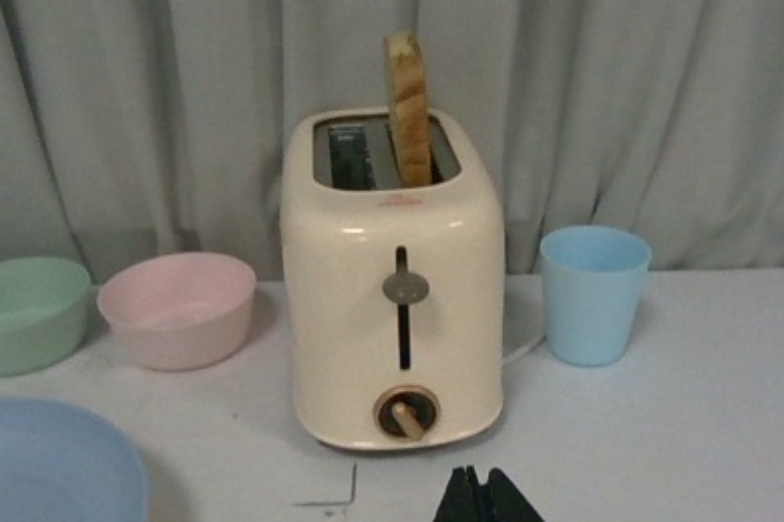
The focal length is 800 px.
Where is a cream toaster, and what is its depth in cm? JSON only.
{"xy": [395, 270], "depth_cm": 43.6}
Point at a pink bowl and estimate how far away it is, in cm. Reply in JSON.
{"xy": [167, 334], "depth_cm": 57.8}
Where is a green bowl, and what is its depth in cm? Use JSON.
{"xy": [7, 330], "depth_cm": 57.6}
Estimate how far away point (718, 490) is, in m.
0.48
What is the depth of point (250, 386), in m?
0.58
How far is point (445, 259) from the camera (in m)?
0.44
